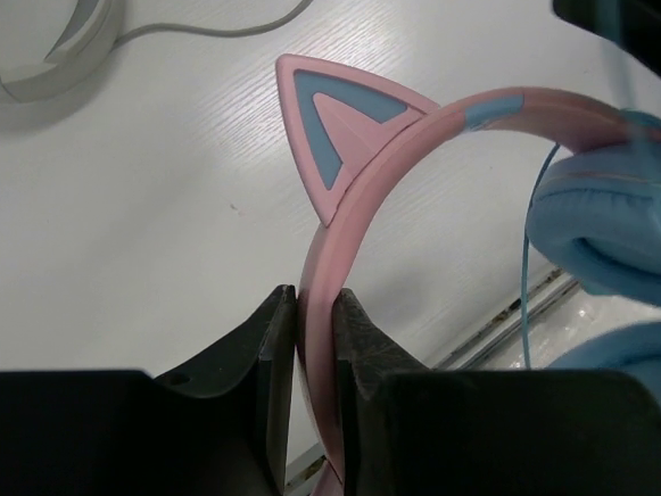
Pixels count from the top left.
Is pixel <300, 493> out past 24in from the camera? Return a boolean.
false
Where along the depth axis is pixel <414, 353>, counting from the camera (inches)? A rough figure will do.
Close to 14in.
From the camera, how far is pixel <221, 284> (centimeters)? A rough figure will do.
About 35cm.
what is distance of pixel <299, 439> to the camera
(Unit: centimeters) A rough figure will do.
Close to 35cm.
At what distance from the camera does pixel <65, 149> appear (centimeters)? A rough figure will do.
It's roughly 34cm from the lens.
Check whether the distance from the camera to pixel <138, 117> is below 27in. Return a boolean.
true
